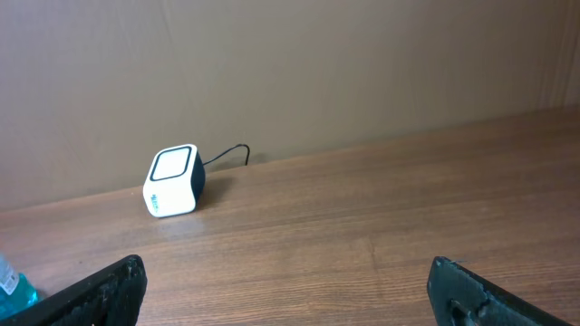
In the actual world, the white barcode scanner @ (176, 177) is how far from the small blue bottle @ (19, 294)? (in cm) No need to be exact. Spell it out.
Twenty-five centimetres.

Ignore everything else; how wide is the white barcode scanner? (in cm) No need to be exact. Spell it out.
Eleven centimetres.

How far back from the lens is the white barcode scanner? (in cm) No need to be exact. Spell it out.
Fifty-one centimetres.

